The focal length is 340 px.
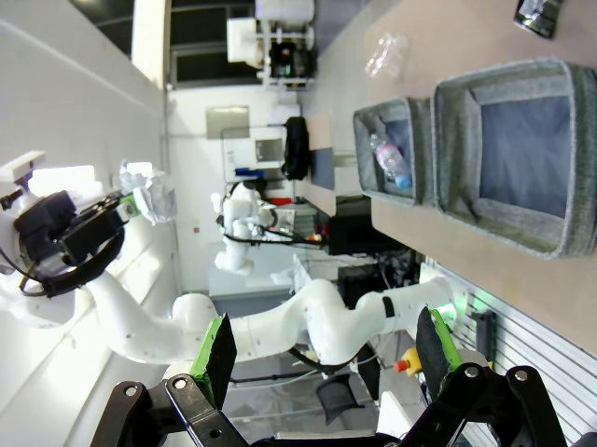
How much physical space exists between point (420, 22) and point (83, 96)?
2744 mm

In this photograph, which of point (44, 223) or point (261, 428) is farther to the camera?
point (261, 428)

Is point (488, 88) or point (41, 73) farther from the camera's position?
point (41, 73)

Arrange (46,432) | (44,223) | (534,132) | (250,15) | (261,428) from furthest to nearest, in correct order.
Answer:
(250,15) > (261,428) > (46,432) > (534,132) > (44,223)

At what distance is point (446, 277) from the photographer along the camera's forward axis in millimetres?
874

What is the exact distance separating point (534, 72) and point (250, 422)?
11.947 ft

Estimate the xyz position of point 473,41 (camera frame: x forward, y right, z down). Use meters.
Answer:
(0.464, 0.300, -0.321)

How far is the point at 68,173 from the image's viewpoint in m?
2.155

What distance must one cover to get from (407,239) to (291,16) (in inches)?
172.30

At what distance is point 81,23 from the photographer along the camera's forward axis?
204.8cm

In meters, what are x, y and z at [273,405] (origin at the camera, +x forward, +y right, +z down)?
(3.341, -0.238, 1.866)

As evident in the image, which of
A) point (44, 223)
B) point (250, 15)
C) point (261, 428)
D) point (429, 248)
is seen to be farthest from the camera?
point (250, 15)

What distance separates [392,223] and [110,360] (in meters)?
2.646

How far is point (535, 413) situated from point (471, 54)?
1.916 ft

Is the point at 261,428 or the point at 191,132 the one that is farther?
the point at 191,132

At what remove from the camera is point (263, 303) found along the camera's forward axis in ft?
16.919

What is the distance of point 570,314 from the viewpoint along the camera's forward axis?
336 millimetres

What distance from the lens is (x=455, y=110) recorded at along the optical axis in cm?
50.8

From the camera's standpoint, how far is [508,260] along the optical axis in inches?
18.34

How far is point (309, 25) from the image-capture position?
4295 mm

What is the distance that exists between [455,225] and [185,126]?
203.01 inches

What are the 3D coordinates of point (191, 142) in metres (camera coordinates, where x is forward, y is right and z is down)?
(5.119, -1.637, -1.380)

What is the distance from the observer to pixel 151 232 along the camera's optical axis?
410.9cm
